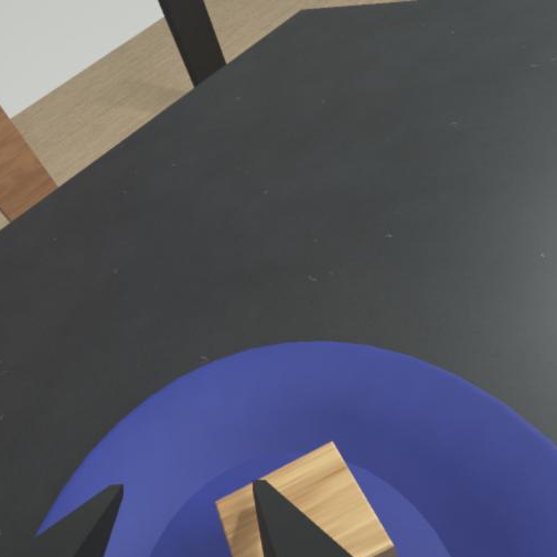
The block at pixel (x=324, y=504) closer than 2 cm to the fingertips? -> no
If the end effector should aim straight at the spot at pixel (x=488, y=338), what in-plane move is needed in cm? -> right by 13.8; up by 4.6
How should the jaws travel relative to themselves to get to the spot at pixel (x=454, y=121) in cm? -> right by 18.5; up by 19.2; forward by 18.3
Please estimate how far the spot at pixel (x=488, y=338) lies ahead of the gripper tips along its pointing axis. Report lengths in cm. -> 5.7
